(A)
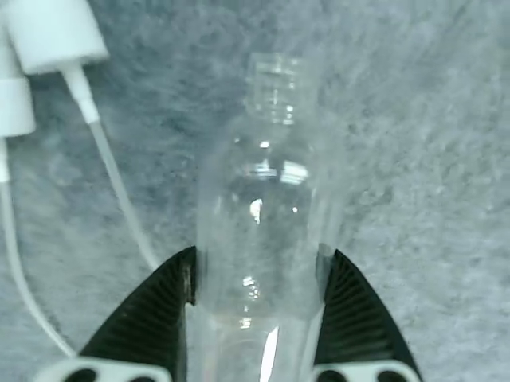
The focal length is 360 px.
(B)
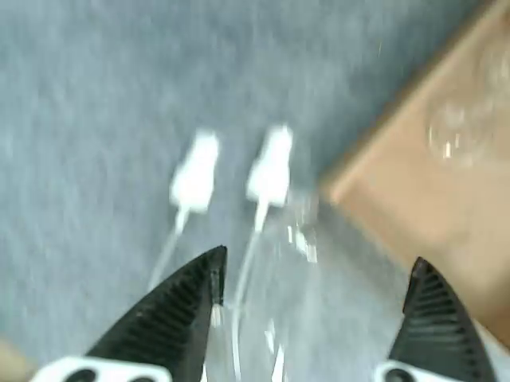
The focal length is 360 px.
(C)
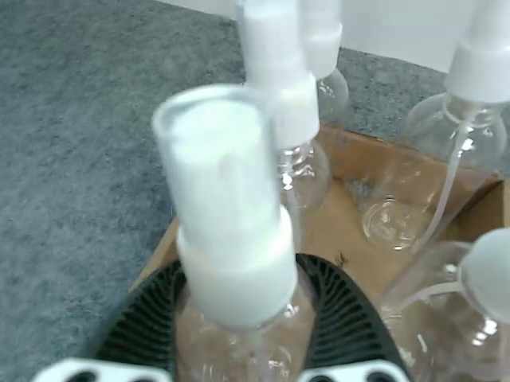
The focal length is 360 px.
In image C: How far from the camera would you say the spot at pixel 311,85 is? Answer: Around 10.5 cm.
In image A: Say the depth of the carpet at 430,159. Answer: Around 12.9 cm.
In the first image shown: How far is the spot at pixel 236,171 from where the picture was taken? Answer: Around 12.1 cm.
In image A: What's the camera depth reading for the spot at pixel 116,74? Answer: Around 11.8 cm.
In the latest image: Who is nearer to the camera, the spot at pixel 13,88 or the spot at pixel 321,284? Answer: The spot at pixel 321,284.
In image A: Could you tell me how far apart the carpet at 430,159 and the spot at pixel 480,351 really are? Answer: Around 9.9 cm.
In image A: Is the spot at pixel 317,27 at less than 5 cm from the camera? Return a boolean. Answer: False
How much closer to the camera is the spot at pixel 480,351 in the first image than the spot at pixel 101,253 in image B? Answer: 6.1 cm.
